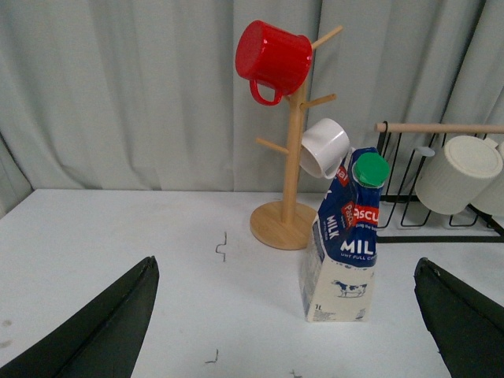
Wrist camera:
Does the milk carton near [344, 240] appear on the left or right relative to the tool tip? right
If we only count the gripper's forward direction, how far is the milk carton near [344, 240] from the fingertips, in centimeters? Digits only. 15.8
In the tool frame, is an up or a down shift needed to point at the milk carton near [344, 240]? down
